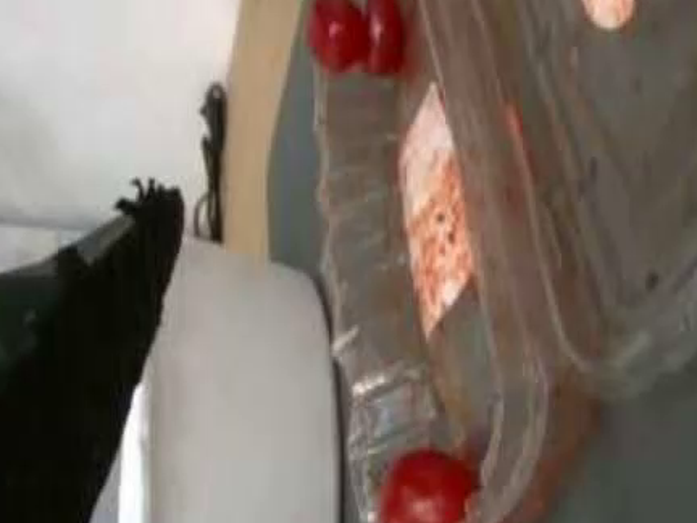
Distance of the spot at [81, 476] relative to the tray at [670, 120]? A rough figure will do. approx 0.12 meters
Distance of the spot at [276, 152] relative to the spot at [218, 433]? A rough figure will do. approx 0.25 meters
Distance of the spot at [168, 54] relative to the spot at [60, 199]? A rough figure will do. approx 0.23 meters
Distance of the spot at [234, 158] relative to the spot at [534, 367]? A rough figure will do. approx 0.63 meters
